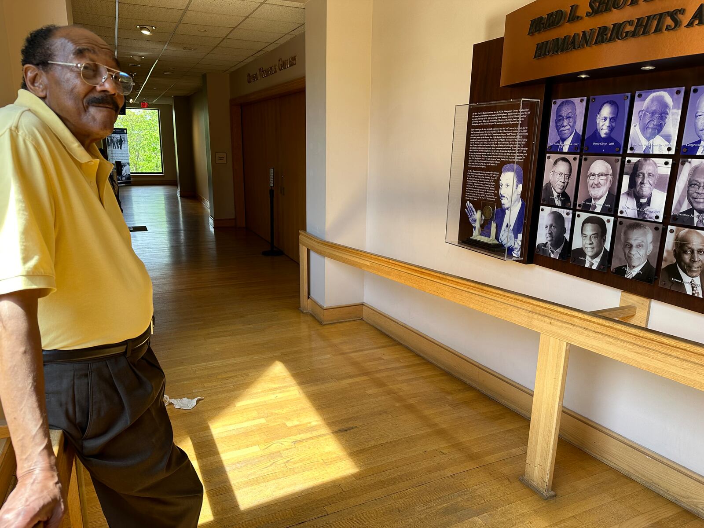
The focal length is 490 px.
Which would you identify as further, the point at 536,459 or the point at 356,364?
the point at 356,364

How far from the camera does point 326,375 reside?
3697 millimetres

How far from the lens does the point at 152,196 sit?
52.7 feet

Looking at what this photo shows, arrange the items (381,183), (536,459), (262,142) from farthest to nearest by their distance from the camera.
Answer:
(262,142), (381,183), (536,459)

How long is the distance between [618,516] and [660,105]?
1885mm

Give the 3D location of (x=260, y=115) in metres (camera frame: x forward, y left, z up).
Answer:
(8.49, 1.60, 2.59)

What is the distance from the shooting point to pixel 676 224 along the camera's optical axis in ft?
7.14

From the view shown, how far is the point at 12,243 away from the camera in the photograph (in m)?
0.94

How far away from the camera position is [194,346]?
165 inches

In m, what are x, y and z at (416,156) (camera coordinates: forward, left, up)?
(3.98, -0.53, 0.88)

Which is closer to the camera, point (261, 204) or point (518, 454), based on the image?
point (518, 454)

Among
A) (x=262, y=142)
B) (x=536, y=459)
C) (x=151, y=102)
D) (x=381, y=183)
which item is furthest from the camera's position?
(x=151, y=102)

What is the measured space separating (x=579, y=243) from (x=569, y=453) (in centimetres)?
118

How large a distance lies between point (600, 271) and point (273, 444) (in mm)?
2034

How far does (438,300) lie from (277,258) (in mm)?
4201

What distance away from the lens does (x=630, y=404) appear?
2541 millimetres

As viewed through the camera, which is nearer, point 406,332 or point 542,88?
point 542,88

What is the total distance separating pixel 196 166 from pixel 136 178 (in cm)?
652

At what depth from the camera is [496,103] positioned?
2939 millimetres

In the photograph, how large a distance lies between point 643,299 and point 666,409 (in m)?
0.55

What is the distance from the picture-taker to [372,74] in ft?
14.9

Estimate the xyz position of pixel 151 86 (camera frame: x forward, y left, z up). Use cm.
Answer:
(1229, 507, 450)

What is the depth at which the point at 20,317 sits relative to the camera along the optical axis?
37.6 inches
